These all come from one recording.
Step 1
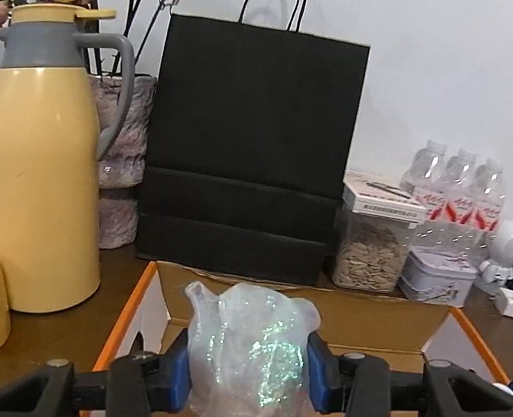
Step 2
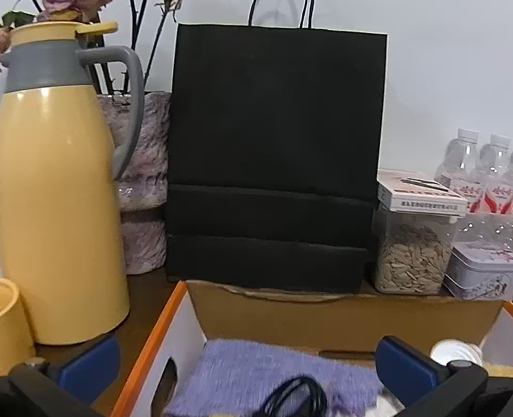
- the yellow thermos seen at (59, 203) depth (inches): 12.6
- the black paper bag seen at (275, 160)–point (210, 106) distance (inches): 4.0
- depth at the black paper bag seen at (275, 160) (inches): 18.4
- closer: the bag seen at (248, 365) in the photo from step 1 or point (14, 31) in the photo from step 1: bag seen at (248, 365) in the photo from step 1
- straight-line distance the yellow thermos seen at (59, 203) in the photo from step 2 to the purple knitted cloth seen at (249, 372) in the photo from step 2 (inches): 8.6
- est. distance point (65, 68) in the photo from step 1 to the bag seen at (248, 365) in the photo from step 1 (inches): 13.0
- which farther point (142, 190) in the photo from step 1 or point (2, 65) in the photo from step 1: point (142, 190) in the photo from step 1
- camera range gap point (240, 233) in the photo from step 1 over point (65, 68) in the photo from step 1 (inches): 7.5
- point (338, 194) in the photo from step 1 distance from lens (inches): 19.6
